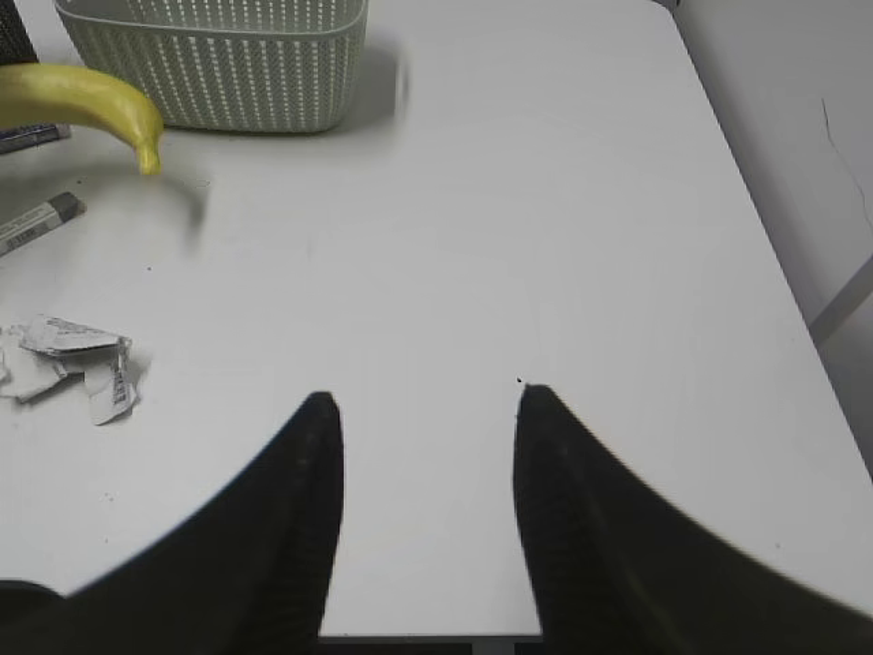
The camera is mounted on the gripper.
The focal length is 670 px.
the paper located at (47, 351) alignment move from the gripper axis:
left by 20.3 centimeters, down by 10.1 centimeters
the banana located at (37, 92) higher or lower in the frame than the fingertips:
higher
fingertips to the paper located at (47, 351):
32.0 centimeters
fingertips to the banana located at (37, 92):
38.8 centimeters
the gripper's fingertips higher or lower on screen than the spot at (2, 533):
higher
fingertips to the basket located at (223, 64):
40.4 centimeters
